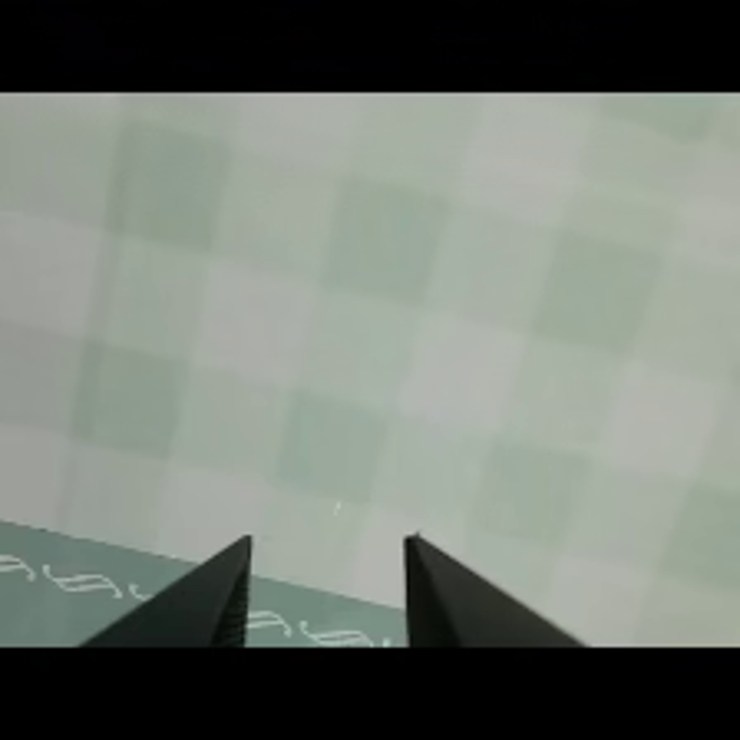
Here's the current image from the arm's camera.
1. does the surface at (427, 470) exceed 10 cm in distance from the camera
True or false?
True.
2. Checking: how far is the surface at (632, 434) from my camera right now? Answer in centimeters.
29.2
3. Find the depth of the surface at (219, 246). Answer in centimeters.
27.3
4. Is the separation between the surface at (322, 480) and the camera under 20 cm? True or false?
False.
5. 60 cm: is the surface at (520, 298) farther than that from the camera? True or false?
False.
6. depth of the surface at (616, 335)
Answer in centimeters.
28.2
